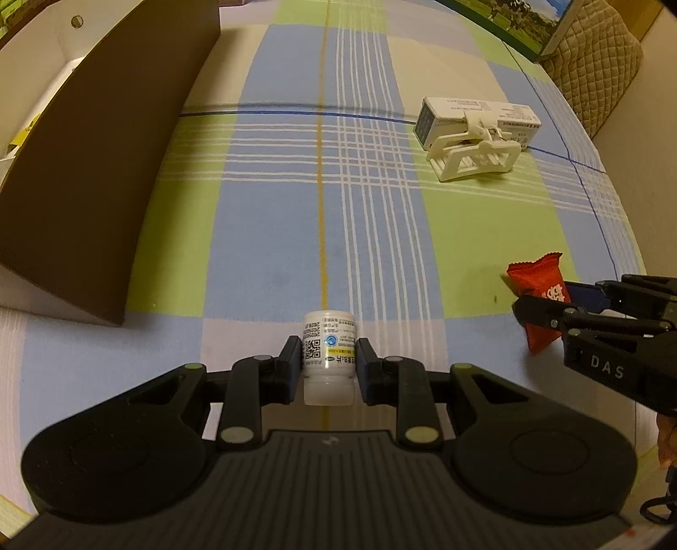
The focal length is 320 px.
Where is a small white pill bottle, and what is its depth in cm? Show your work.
Position in the image: (328, 329)
Endpoints: (329, 310), (329, 405)
Apparent size = 405 - 310 = 95 px
Real size ≈ 4.6 cm
Depth = focal length · real size / apparent size = 320 · 4.6 / 95 = 15.5 cm
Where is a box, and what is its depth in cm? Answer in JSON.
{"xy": [443, 115], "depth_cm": 21.0}
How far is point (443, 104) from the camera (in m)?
0.216
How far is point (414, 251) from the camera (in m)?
0.204
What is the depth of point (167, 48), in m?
0.165
